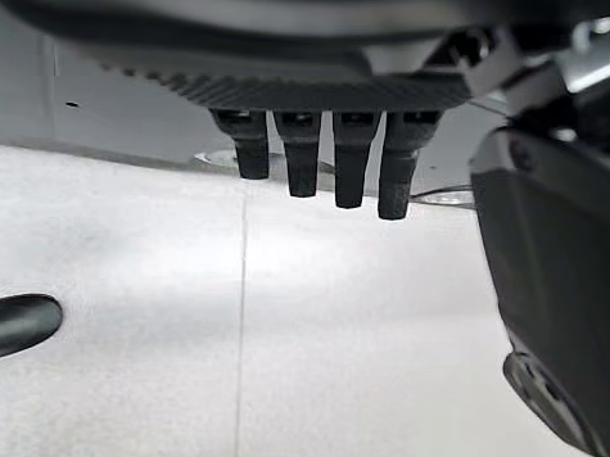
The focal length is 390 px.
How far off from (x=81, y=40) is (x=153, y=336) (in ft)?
1.781

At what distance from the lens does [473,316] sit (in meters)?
0.854

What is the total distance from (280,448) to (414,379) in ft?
0.962

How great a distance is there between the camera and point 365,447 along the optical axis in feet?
2.213

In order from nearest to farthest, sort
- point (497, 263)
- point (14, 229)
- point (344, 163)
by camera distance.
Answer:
point (497, 263)
point (344, 163)
point (14, 229)

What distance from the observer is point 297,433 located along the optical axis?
2.026ft

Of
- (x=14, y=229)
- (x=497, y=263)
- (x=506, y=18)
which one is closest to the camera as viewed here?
(x=506, y=18)

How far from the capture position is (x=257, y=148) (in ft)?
0.508

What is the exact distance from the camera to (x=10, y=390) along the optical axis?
473mm

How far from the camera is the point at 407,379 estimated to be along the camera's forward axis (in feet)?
2.419

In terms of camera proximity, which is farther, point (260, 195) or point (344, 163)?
point (260, 195)

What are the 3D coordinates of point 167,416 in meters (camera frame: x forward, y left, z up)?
(0.542, 0.188, -0.258)

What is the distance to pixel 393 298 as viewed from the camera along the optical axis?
2.423 ft

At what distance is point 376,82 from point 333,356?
25.21 inches

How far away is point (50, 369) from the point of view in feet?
1.613

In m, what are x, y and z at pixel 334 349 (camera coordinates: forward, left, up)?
(0.663, -0.051, -0.206)

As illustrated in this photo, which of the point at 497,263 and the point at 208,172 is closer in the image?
the point at 497,263

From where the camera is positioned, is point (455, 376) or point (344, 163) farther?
point (455, 376)

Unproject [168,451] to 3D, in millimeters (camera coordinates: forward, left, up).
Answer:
(538, 185, -304)

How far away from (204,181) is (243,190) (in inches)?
2.34

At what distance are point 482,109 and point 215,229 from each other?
15.44 inches

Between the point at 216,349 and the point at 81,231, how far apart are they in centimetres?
24.3

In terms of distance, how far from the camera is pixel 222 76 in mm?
67
